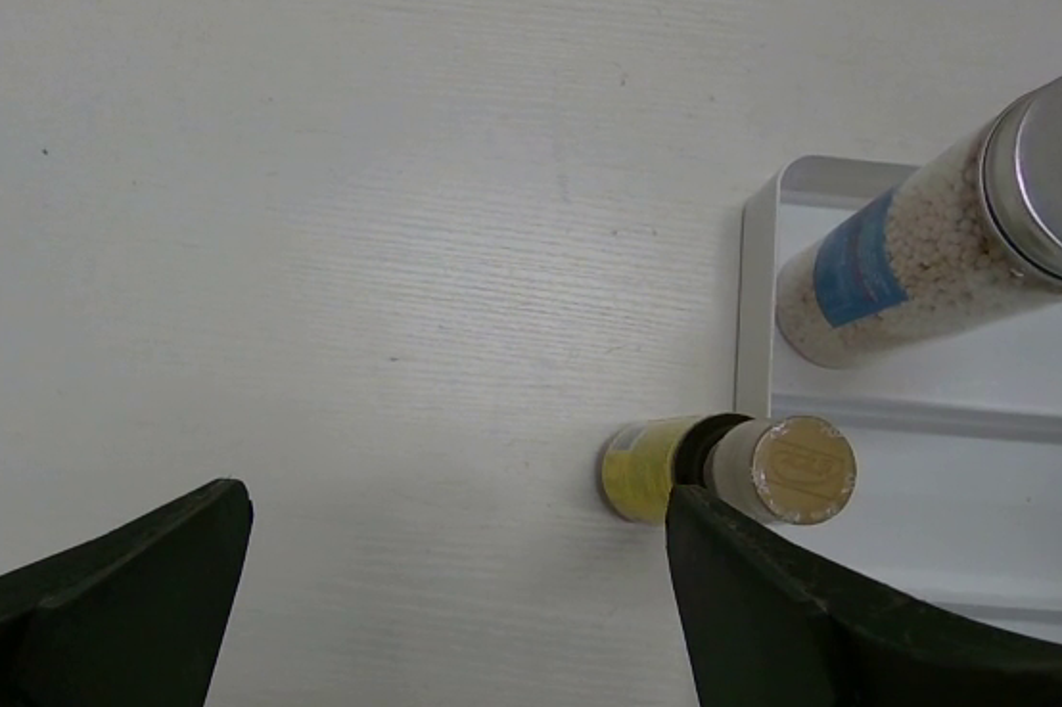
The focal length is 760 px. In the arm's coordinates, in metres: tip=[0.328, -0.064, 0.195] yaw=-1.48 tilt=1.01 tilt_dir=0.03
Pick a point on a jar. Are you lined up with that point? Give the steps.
Jar: at (995, 230)
Going straight down, the gripper lands at: (434, 506)
Offset right in the image: about 0.151 m
Offset up in the image: about 0.076 m
Image right, in the arm's axes = (cos(yaw), sin(yaw)) = (cos(-1.48), sin(-1.48)) = (0.091, -0.996)
Image up, in the arm's axes = (-sin(yaw), cos(yaw)) = (0.996, 0.091)
Move = offset right * image right + offset up * image up = 0.151 * (0.091, -0.996) + 0.076 * (0.996, 0.091) = (0.089, -0.143) m
Goal = tip + move = (0.328, -0.064) + (0.089, -0.143) = (0.417, -0.207) m
Length of the move = sqrt(0.089^2 + (-0.143)^2) = 0.168 m
Lined up (within 0.02 m)? 0.168 >= 0.02, so no
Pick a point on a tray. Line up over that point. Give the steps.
Tray: at (978, 512)
Going straight down, the gripper lands at: (434, 506)
Offset right in the image: about 0.246 m
Offset up in the image: about -0.003 m
Image right, in the arm's axes = (cos(yaw), sin(yaw)) = (cos(-1.48), sin(-1.48)) = (0.091, -0.996)
Image up, in the arm's axes = (-sin(yaw), cos(yaw)) = (0.996, 0.091)
Move = offset right * image right + offset up * image up = 0.246 * (0.091, -0.996) + (-0.003) * (0.996, 0.091) = (0.019, -0.245) m
Goal = tip + move = (0.328, -0.064) + (0.019, -0.245) = (0.347, -0.309) m
Length of the move = sqrt(0.019^2 + (-0.245)^2) = 0.246 m
Lined up already (within 0.02 m)? 0.246 >= 0.02, so no
